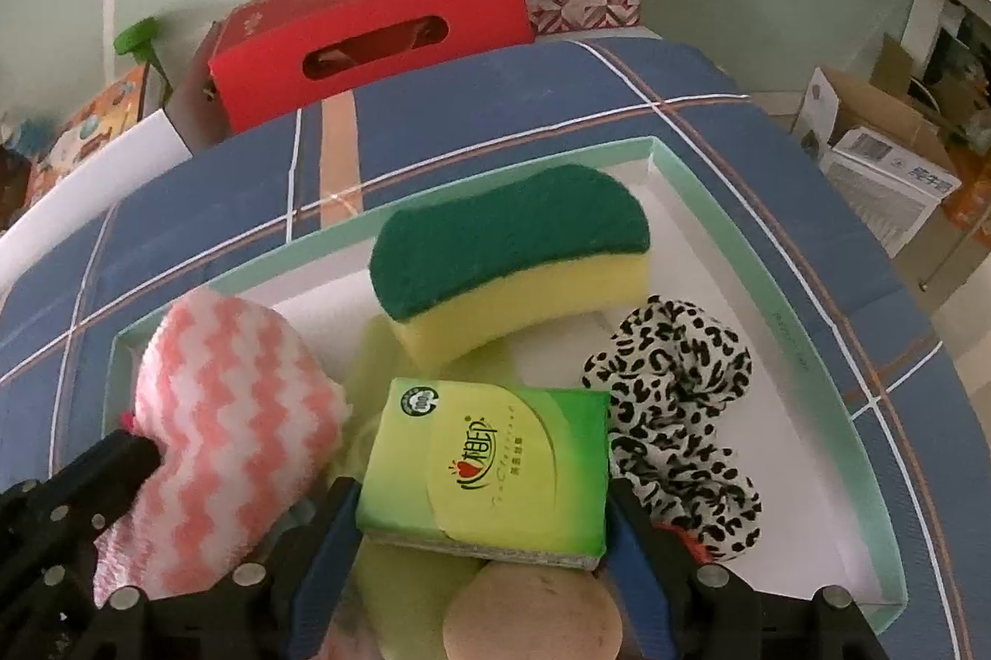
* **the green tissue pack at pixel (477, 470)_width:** 6.0 cm.
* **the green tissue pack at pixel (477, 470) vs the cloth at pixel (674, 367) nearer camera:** The green tissue pack.
